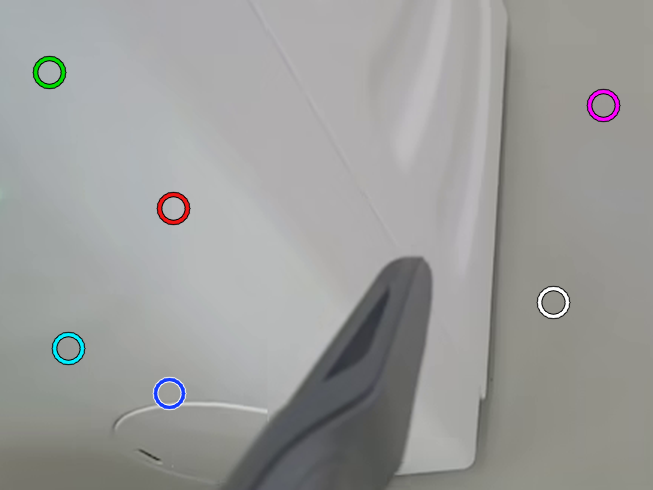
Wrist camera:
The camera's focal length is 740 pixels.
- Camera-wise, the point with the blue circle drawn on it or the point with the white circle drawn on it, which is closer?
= point with the blue circle drawn on it
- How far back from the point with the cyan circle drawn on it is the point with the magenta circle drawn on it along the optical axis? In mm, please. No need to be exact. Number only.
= 211
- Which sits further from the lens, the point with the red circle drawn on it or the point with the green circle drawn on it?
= point with the red circle drawn on it
